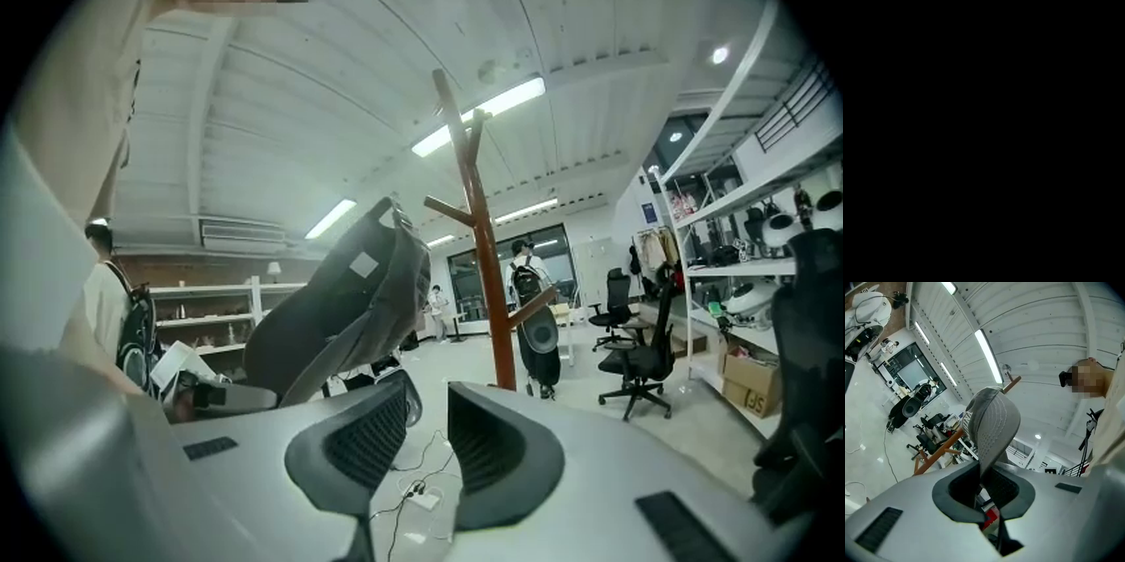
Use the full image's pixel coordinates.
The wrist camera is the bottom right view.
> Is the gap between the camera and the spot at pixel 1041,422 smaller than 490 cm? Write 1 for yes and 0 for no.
1
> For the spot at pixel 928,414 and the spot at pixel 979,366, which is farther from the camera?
The spot at pixel 928,414.
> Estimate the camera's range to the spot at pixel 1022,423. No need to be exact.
292 cm.
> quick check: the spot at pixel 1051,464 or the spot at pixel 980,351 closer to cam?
The spot at pixel 980,351.
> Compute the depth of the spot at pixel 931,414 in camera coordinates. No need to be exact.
414 cm.
